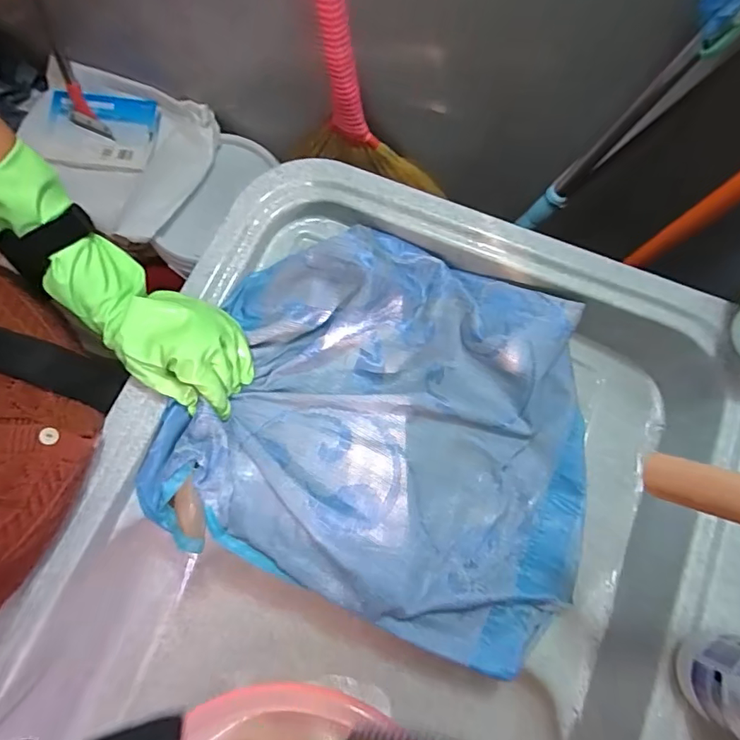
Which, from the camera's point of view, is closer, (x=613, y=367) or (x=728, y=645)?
(x=728, y=645)

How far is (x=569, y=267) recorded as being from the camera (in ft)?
1.481

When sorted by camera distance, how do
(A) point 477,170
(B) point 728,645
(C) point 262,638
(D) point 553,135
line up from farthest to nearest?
(A) point 477,170, (D) point 553,135, (C) point 262,638, (B) point 728,645

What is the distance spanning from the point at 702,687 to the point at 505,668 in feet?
0.527

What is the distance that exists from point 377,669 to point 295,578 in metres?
0.187

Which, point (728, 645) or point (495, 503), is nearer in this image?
point (728, 645)

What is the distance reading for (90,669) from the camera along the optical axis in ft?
1.718

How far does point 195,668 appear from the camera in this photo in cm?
54.4

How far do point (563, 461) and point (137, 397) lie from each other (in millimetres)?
405

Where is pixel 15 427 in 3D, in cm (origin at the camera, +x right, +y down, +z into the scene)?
(-23.3, 3.8, 31.4)

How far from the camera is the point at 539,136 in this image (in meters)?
0.750

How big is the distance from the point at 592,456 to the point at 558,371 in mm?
108

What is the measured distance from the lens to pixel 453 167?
852mm

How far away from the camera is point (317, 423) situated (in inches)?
18.23

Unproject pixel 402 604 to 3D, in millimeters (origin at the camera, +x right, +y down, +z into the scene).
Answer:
(29, 213, 434)

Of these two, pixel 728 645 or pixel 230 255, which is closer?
pixel 728 645

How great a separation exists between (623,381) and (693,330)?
91mm

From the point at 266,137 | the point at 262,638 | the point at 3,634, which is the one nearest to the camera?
the point at 3,634

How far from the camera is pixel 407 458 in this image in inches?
18.28

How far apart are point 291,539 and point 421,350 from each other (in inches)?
8.59

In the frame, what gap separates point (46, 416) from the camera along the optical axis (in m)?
0.338

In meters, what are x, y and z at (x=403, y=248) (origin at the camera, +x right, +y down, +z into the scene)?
(0.034, -0.124, 0.485)

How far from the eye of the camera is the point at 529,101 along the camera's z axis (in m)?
0.690
